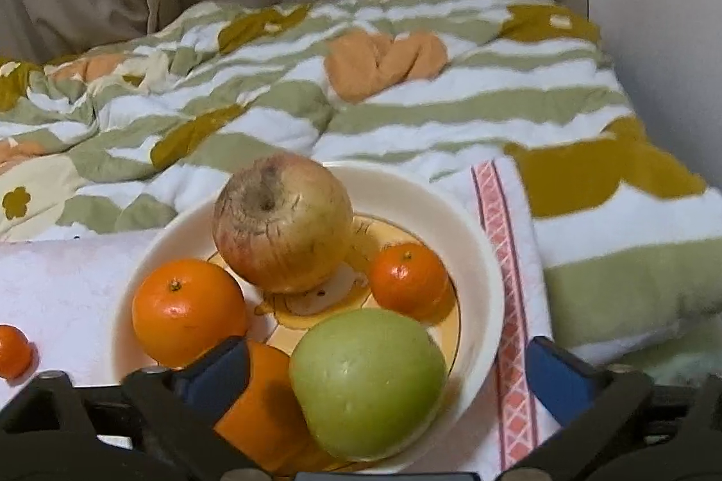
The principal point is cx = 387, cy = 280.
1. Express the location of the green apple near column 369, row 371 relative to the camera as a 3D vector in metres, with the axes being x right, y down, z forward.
(-0.005, 0.045, 0.151)
